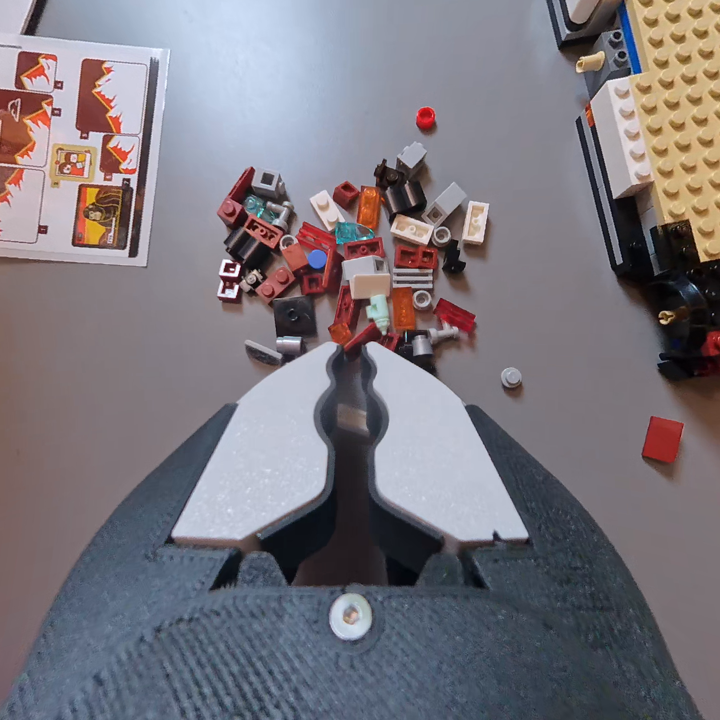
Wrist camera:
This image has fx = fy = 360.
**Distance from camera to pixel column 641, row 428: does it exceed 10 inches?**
No.

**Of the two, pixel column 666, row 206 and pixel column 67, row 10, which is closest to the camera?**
I'd say pixel column 666, row 206.

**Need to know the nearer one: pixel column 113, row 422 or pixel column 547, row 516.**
That's pixel column 547, row 516.

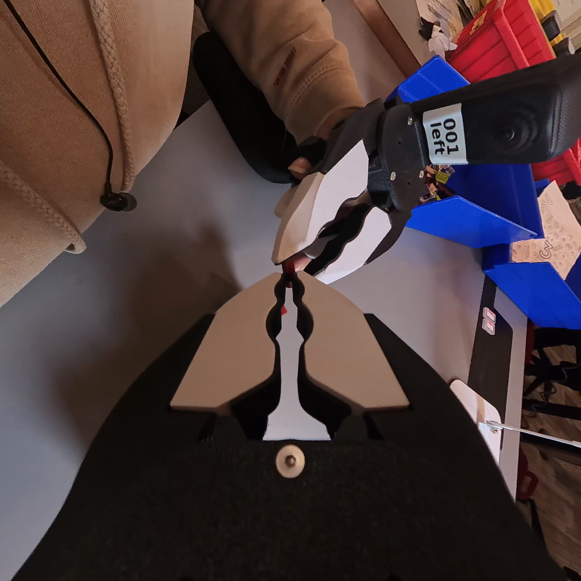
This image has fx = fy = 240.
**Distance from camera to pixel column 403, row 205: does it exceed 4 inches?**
Yes.

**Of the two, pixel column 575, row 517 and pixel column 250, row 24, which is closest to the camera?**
I'd say pixel column 250, row 24.

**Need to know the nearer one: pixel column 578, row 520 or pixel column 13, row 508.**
That's pixel column 13, row 508.

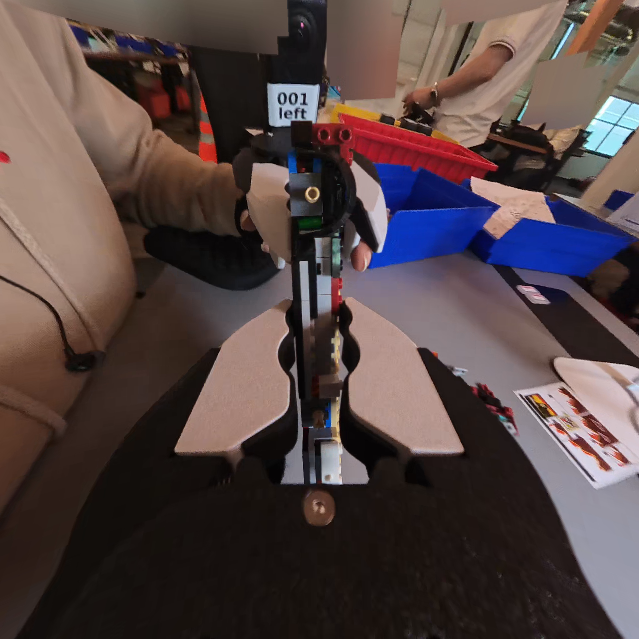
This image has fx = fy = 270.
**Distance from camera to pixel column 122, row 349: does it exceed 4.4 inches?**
Yes.

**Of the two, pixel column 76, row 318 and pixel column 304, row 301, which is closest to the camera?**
I'd say pixel column 304, row 301.

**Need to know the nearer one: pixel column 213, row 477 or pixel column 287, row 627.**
That's pixel column 287, row 627.

